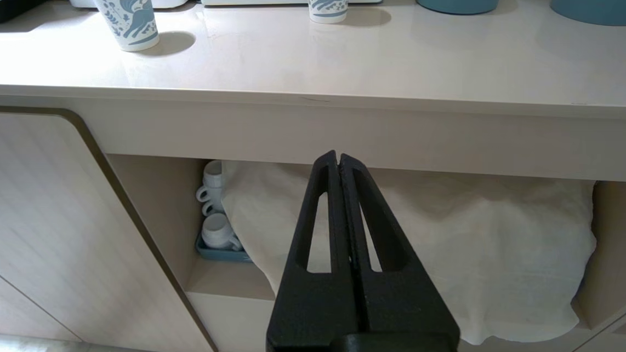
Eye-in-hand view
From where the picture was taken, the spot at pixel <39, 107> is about 0.423 meters away.
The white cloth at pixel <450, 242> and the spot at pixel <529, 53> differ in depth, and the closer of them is the spot at pixel <529, 53>.
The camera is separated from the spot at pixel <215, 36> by 0.472 meters.
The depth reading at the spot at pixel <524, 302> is 0.673 meters.
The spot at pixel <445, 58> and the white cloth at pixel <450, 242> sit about 0.359 meters from each other.
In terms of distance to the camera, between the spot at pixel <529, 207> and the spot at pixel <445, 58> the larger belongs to the spot at pixel <529, 207>.
